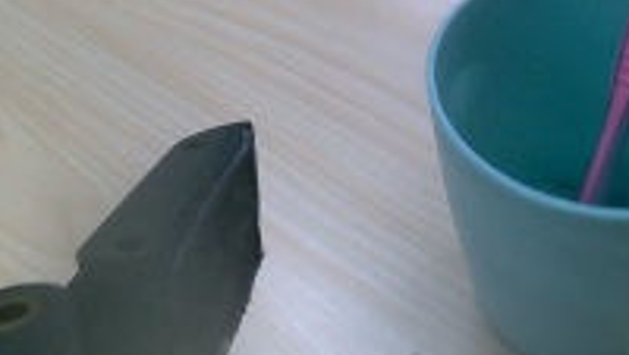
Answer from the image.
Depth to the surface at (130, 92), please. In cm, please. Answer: 33.6 centimetres
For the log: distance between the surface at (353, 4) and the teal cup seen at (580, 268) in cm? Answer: 22.8 centimetres
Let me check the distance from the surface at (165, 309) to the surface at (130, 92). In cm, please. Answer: 27.9 centimetres
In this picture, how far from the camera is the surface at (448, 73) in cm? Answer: 17.6 centimetres
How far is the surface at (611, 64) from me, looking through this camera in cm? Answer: 19.5 centimetres
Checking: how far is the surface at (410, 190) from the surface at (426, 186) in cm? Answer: 0.6 centimetres
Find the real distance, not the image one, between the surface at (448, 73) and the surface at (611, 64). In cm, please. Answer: 5.8 centimetres
